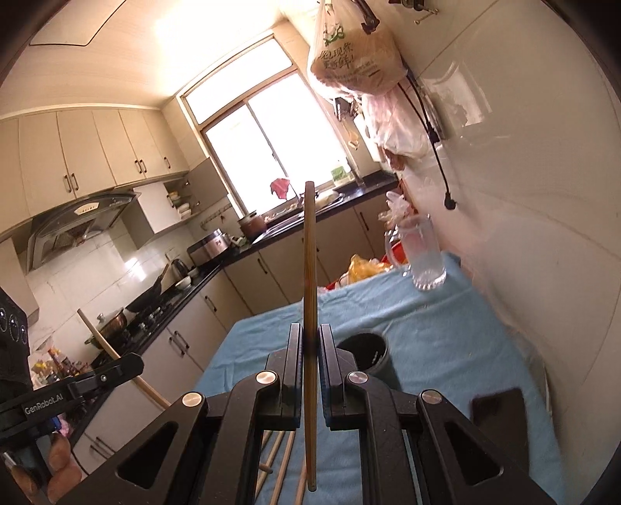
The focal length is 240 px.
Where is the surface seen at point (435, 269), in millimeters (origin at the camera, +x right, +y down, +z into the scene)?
(282, 1, 463)

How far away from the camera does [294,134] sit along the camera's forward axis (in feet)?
6.170

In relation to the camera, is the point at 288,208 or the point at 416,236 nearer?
the point at 416,236

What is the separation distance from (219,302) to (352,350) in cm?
149.7

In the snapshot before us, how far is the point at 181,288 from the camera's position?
1.605m

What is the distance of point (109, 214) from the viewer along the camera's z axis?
1173 millimetres

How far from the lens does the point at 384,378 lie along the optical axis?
27.0cm

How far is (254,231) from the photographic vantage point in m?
2.024

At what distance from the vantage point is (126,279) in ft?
4.808

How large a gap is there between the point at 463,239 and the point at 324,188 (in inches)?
61.61

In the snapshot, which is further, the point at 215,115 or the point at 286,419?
the point at 215,115

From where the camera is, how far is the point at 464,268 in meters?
0.721

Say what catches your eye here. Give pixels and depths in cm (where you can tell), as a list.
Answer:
- dark flat slab (501, 408)
- cup (369, 352): 31.6 cm

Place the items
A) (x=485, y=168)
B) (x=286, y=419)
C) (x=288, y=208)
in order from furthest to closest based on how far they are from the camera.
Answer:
(x=288, y=208) > (x=485, y=168) > (x=286, y=419)

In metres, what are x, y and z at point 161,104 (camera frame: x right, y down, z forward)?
(-1.536, -1.749, 1.733)

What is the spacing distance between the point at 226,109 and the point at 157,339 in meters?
2.075

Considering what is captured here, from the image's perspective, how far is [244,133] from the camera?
1.950m

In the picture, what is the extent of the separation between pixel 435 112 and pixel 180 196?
93.21 inches
